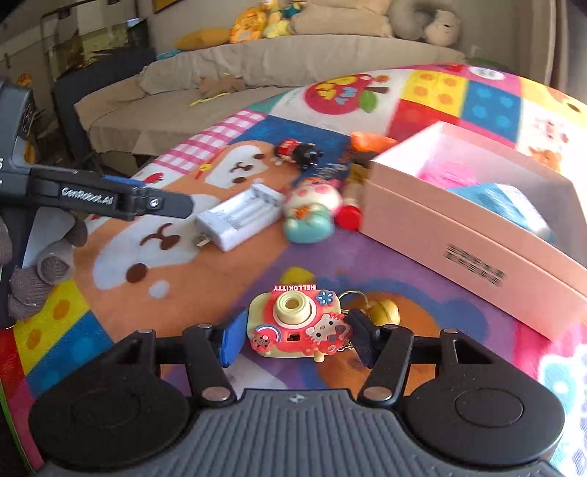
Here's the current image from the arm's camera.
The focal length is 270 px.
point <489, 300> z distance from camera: 16.0 cm
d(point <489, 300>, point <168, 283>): 24.0 cm
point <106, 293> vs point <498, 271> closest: point <498, 271>
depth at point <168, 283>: 19.2 cm
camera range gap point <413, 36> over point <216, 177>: 42.3 cm
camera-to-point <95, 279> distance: 19.4 cm
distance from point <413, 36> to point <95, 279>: 117.1 cm
